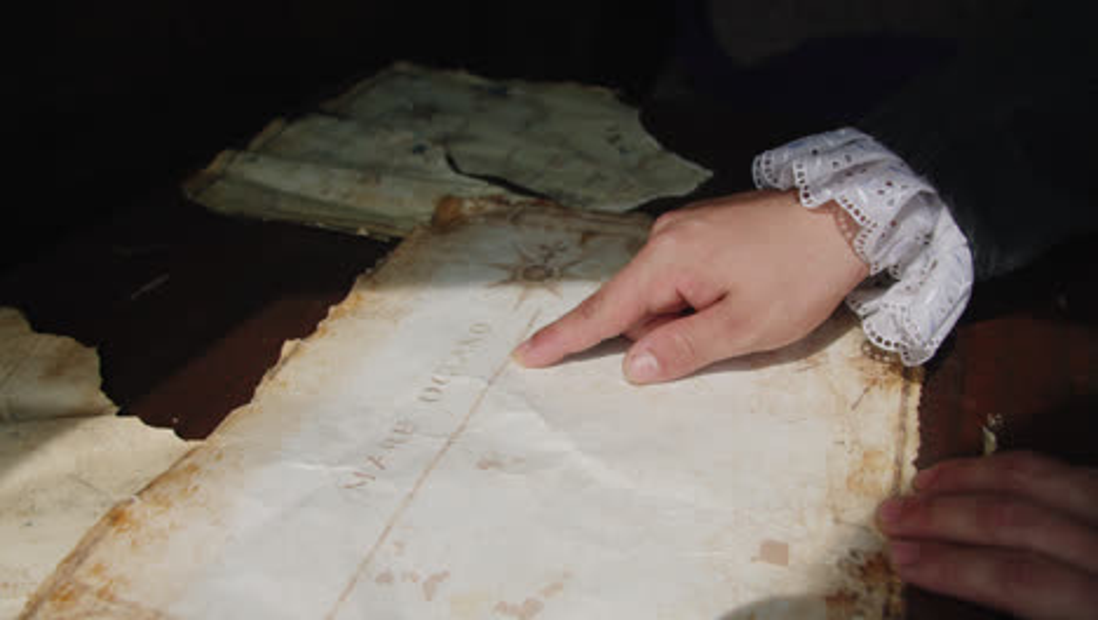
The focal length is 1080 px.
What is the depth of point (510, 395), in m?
0.444
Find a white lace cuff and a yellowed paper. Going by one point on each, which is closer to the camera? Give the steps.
White lace cuff: at (883, 236), depth ≈ 46.7 cm
Yellowed paper: at (444, 153), depth ≈ 65.6 cm
Compare the depths: 46.7 < 65.6
Answer: white lace cuff
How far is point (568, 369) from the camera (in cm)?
46.0
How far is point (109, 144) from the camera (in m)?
0.621
